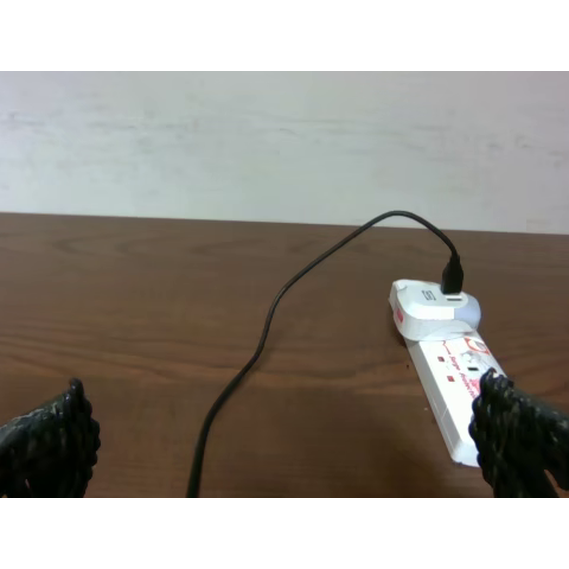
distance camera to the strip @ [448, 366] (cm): 30.7
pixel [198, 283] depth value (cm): 45.9
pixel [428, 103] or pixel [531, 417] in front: pixel [531, 417]
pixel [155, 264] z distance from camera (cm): 49.3
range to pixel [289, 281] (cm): 44.9
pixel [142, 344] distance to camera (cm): 36.1
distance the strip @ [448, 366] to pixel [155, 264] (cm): 36.2
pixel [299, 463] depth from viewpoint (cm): 26.2
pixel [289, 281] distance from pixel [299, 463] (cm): 22.6
